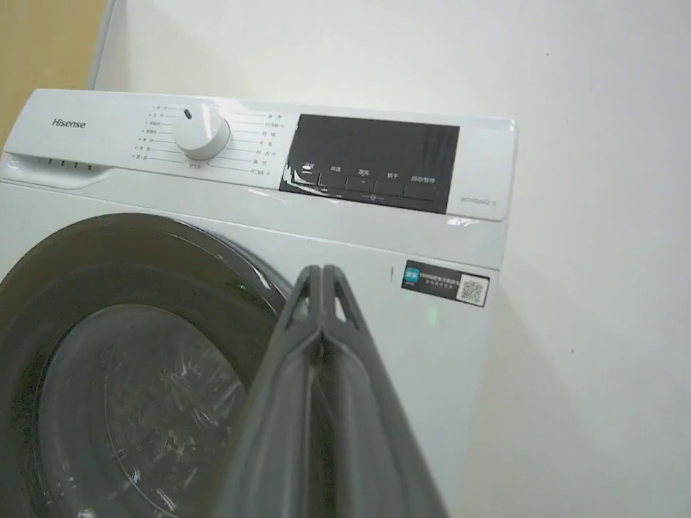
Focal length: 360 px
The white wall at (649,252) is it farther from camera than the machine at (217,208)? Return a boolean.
true
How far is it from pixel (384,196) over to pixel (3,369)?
460 mm
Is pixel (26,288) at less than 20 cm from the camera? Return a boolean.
false
